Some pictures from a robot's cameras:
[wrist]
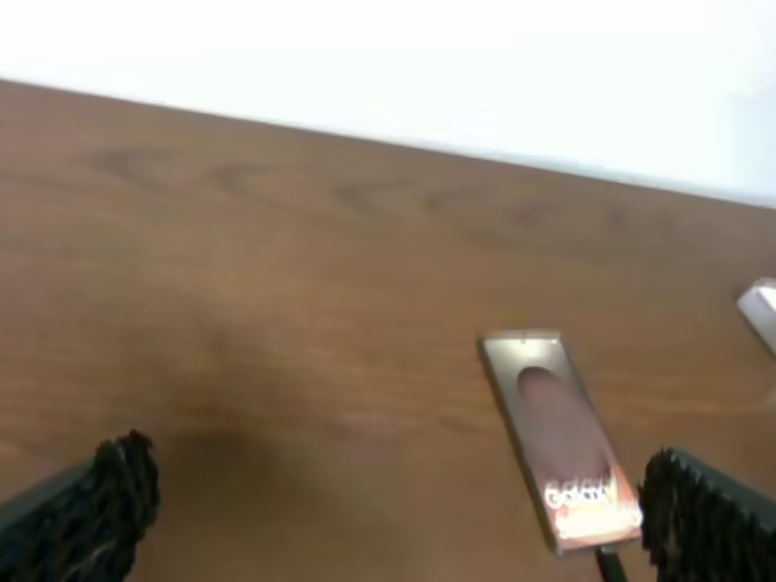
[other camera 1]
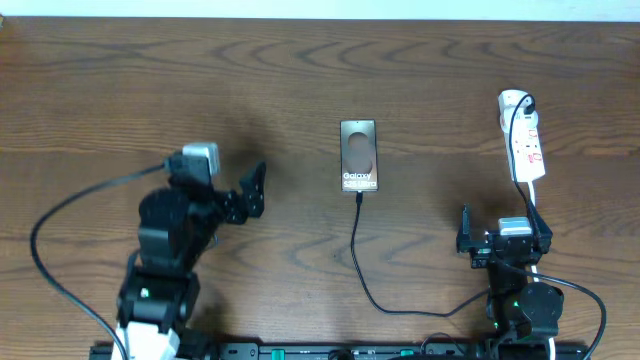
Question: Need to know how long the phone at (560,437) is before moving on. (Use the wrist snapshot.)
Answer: 16.7 cm

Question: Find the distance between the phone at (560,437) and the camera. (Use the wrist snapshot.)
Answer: 36.7 cm

